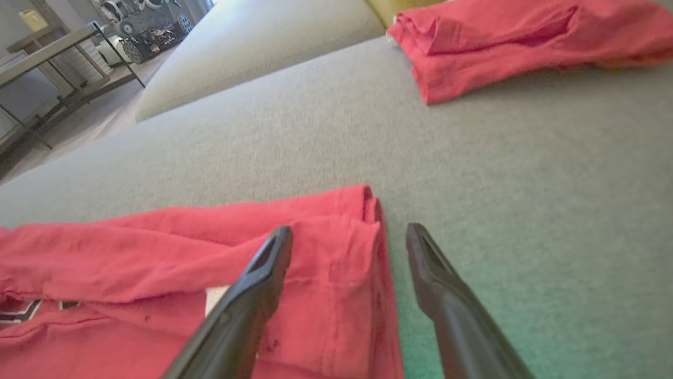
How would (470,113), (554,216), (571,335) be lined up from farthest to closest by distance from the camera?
(470,113) > (554,216) > (571,335)

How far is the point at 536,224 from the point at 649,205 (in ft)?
0.161

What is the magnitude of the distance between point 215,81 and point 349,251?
0.561 m

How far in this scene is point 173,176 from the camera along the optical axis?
24.0cm

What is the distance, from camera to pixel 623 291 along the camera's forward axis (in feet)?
0.324

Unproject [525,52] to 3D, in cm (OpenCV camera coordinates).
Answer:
(11.7, -8.5, 17.4)

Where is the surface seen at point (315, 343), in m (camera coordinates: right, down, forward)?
(-0.008, 0.059, 0.104)

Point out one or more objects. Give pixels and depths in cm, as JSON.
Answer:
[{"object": "folded garment", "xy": [527, 27], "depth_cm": 17.8}]

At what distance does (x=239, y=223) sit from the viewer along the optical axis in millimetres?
162

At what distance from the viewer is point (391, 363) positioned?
10.1cm

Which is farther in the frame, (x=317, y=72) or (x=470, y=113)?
(x=317, y=72)

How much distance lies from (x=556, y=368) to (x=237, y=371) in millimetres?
109

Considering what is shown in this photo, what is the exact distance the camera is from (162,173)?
0.248 metres

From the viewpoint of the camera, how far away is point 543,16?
0.180 meters

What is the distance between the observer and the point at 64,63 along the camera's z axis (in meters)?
2.454

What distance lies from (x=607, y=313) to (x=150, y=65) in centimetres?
324.1

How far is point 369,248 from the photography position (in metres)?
0.101

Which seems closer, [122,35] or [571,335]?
[571,335]
